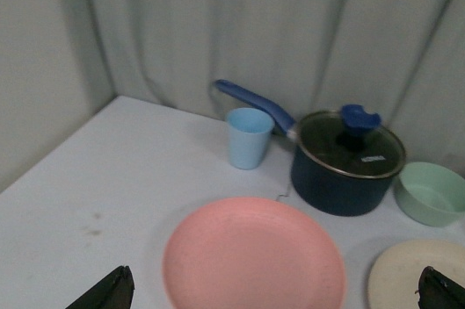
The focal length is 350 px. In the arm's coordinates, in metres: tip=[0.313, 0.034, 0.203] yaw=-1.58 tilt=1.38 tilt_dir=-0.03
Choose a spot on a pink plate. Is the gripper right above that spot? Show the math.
Pink plate: pixel (252, 272)
Where the gripper would land: below the image
Error right in the image ~ 0.045 m
Error up in the image ~ 0.214 m
Image right, in the arm's axes = (cos(yaw), sin(yaw)) = (cos(-1.58), sin(-1.58)) = (-0.009, -1.000)
Image up, in the arm's axes = (-sin(yaw), cos(yaw)) = (1.000, -0.009)
Move = error right * image right + error up * image up = 0.045 * (-0.009, -1.000) + 0.214 * (1.000, -0.009) = (0.214, -0.047) m
New position = tip + move = (0.313, 0.034) + (0.214, -0.047) = (0.527, -0.013) m
Distance to move = sqrt(0.214**2 + (-0.047)**2) = 0.219 m
Lined up (within 0.02 m)? 0.219 >= 0.02, so no
